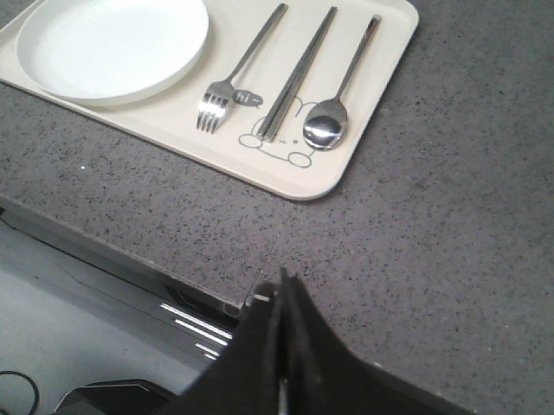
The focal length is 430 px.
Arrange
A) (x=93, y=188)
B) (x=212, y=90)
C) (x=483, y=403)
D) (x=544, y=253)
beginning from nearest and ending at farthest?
(x=483, y=403)
(x=544, y=253)
(x=93, y=188)
(x=212, y=90)

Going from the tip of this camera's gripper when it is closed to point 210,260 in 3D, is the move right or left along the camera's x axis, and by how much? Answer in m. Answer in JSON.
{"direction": "left", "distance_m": 0.050}

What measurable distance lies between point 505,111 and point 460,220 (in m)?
0.12

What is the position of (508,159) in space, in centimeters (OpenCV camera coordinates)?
(19.2, -3.1, 35.2)

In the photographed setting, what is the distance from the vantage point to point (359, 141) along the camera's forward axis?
1.206 feet

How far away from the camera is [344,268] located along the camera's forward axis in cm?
30.9

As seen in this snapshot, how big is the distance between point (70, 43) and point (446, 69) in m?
0.37

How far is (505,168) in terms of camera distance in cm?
34.8

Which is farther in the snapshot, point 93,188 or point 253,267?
point 93,188

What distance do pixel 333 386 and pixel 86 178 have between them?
1.101ft

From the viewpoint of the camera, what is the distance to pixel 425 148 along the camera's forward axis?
1.183ft

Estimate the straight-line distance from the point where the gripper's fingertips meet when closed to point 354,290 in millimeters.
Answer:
194

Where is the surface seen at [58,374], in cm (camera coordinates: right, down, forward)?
(-52.1, 42.8, 103.8)

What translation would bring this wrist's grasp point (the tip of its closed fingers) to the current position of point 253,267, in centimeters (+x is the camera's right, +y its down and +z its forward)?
(-1.8, 1.9, 19.5)

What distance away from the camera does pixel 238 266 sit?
312mm

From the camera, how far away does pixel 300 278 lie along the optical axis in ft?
1.00

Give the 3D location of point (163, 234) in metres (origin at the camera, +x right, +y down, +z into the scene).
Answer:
(-0.085, 0.029, 0.327)

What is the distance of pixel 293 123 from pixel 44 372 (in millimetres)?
1004

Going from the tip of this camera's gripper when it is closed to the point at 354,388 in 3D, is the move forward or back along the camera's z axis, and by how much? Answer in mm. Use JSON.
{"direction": "back", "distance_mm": 50}

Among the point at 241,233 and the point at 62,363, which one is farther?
the point at 62,363

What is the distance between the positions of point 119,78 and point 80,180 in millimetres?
114

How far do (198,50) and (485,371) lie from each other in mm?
351

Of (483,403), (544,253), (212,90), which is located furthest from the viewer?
(212,90)

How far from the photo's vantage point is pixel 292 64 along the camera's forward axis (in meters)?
0.42

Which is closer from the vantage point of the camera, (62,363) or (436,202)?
(436,202)

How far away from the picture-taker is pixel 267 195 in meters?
0.34

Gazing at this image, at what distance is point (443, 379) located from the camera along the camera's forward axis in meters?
0.27
